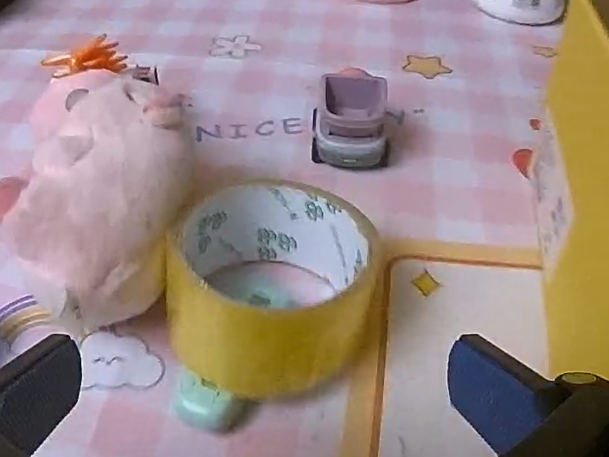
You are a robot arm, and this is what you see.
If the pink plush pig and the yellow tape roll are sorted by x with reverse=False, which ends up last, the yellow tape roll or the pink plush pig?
The yellow tape roll
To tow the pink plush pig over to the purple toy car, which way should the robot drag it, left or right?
Right
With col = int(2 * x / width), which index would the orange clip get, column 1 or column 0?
Column 0
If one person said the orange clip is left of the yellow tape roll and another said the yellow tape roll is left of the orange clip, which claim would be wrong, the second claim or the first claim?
The second claim
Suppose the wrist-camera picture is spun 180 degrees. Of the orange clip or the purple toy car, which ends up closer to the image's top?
The purple toy car
